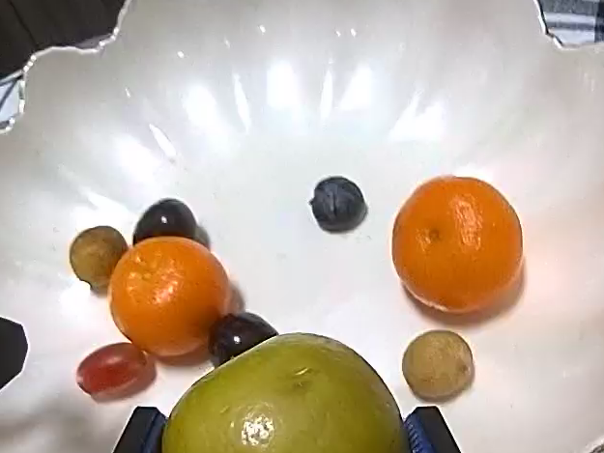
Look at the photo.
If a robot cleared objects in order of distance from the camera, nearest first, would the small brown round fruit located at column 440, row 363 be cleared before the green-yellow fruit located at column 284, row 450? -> no
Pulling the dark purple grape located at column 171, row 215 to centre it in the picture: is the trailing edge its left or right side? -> left
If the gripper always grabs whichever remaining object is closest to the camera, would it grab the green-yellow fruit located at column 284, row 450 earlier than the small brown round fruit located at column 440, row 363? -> yes
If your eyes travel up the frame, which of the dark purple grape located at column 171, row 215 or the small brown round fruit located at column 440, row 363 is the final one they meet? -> the dark purple grape
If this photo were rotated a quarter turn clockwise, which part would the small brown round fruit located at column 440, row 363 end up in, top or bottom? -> bottom
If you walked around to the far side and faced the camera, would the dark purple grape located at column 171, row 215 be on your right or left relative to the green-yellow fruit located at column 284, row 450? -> right
